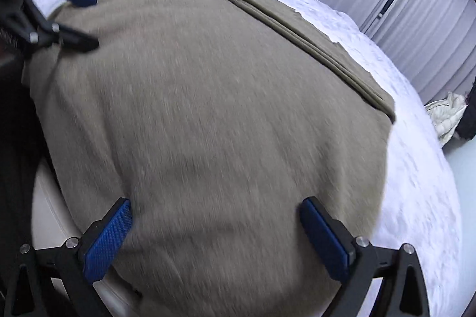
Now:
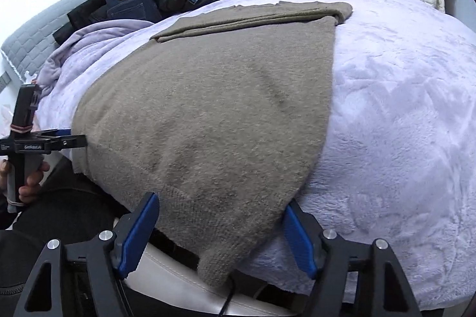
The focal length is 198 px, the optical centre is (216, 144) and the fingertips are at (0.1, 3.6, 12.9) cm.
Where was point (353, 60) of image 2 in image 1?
[393, 203]
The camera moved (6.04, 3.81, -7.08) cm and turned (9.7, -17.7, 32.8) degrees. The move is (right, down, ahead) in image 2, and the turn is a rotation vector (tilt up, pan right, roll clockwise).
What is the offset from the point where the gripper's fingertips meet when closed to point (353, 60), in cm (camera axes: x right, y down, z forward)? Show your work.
Same point in image 1: (393, 203)
Lens distortion: too large to triangulate
Depth by eye ≈ 12.6 cm
Right of the camera ≈ 11.6 cm
Down from the camera ≈ -7.0 cm
From the fingertips = (right, down, depth) − fingertips = (11.6, -7.0, 12.6) − (0.1, 3.6, 12.9) = (11.5, -10.6, -0.3) cm
Would closing now pinch that exact spot? no
